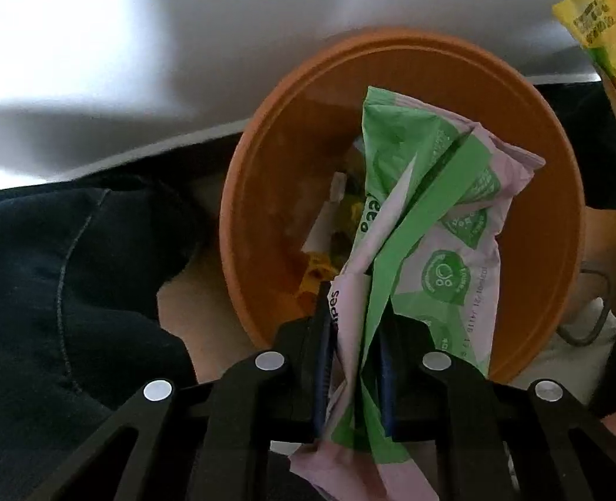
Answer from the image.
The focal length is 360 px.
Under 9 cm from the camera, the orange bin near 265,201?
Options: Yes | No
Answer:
No
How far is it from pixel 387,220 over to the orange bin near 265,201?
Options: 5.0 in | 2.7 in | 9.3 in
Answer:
5.0 in
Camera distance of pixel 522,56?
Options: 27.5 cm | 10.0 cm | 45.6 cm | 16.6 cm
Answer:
27.5 cm
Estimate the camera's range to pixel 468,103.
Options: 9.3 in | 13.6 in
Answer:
9.3 in
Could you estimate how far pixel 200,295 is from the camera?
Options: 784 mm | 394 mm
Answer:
394 mm
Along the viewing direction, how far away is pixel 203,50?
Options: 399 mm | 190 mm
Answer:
190 mm
